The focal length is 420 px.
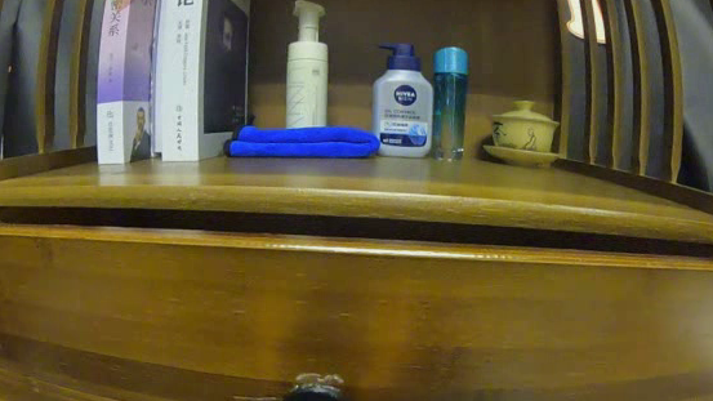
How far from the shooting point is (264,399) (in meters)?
0.148

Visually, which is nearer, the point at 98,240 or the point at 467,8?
the point at 98,240

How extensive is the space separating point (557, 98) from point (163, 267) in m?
0.535

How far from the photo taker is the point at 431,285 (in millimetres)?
140

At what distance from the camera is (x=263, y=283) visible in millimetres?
141

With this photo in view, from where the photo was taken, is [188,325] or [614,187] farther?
[614,187]

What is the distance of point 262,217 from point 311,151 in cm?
17.9

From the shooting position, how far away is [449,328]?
14.2cm

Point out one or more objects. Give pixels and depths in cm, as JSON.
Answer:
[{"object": "counter", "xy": [359, 187], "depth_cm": 21.4}, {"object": "blue cloth", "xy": [304, 139], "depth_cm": 37.7}, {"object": "lidded cup", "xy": [524, 129], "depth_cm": 43.4}, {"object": "drawer", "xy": [333, 326], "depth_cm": 14.3}]

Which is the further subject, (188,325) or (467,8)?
(467,8)

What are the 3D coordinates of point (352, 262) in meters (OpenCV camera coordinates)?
(-0.001, 0.023, 0.139)

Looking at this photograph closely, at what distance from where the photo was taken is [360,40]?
1.690 feet

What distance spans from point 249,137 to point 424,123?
0.176 m

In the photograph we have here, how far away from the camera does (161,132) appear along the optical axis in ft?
1.084

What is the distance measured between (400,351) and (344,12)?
19.98 inches

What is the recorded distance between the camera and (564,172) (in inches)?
16.51

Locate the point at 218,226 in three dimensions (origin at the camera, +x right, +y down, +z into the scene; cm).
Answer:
(-7.0, 1.4, 20.9)

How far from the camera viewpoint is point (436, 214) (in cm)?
19.2
